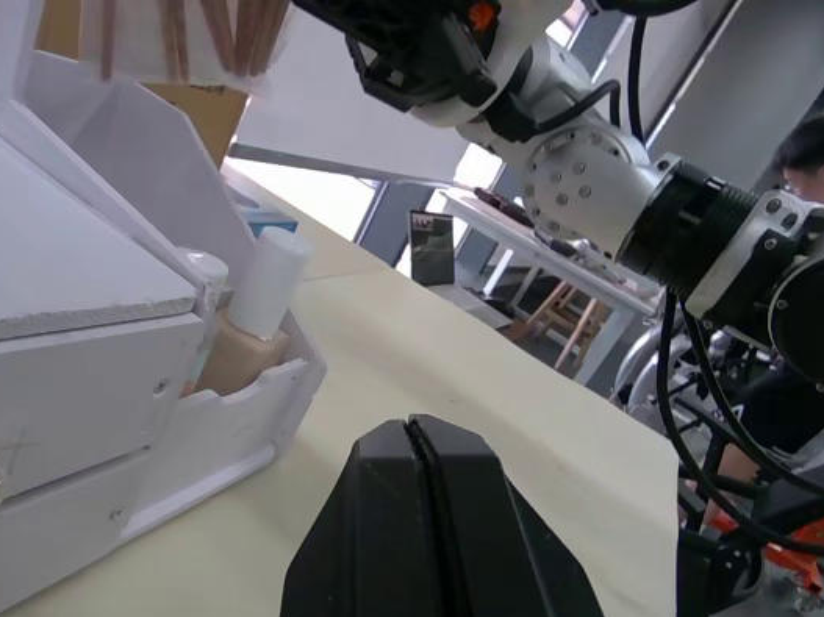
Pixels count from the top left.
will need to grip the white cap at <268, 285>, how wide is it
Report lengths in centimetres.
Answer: 2.4cm.
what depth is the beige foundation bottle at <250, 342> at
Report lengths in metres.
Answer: 0.275m.
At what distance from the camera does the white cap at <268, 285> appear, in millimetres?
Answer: 268mm.
